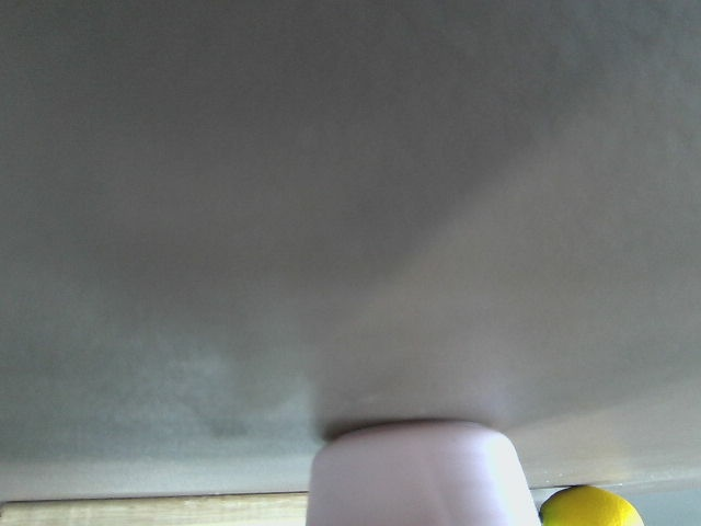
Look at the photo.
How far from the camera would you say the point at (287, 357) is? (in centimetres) ~7.6 centimetres
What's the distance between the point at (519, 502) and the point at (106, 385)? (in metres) ~0.101 metres
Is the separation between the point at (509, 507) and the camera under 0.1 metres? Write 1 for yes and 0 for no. 0
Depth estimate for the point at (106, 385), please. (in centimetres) ~8.4 centimetres
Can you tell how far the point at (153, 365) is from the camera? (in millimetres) ~76 millimetres
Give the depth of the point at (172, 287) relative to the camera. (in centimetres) ~5.3 centimetres
